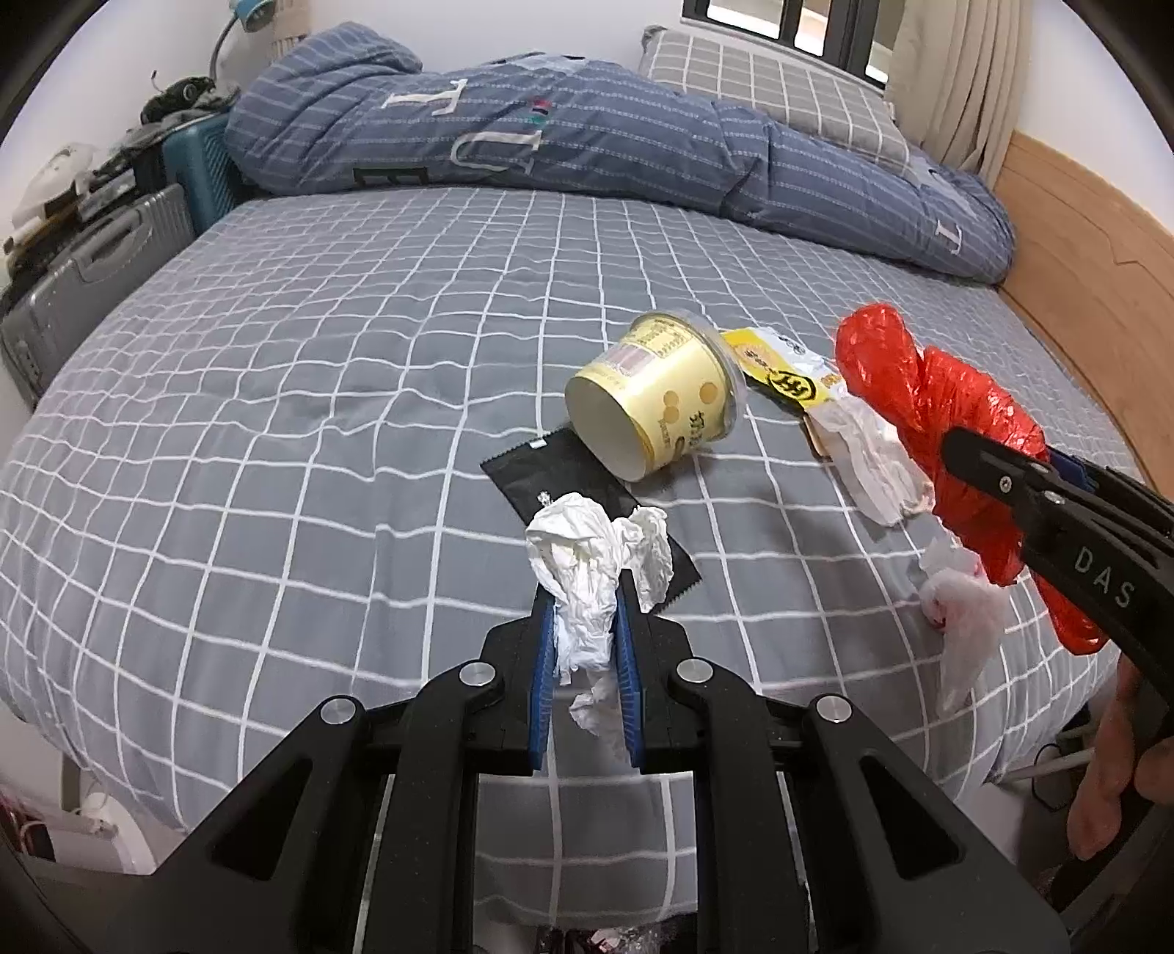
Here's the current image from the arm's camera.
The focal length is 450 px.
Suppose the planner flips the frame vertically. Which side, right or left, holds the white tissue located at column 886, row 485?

right

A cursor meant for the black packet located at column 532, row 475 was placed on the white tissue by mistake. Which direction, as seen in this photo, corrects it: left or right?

left

